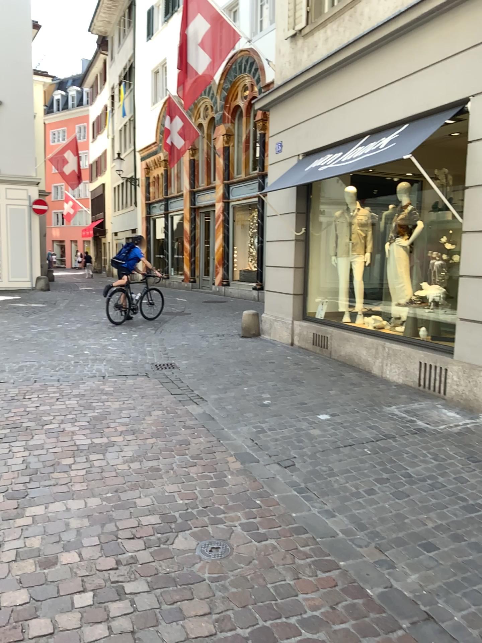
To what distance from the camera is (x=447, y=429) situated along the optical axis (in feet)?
14.5

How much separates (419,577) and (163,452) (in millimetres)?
2007

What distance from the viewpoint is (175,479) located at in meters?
3.48

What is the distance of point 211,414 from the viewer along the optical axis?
4.88 meters

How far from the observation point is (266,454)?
3971 mm

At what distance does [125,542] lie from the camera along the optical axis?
2691 mm

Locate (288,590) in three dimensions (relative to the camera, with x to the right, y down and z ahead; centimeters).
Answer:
(21, 120, 239)

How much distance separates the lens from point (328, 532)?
9.56 feet

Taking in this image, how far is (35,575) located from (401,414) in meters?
3.36

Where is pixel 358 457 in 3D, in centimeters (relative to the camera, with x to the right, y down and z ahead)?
(85, 100, 392)

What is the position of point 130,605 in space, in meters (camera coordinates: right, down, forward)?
(-0.46, 1.18, 2.23)

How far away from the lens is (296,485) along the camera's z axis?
3.48 meters

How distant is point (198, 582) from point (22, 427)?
253 centimetres

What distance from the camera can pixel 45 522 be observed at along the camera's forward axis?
2867 millimetres

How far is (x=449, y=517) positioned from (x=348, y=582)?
92 centimetres

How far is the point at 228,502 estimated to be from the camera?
3.20 meters
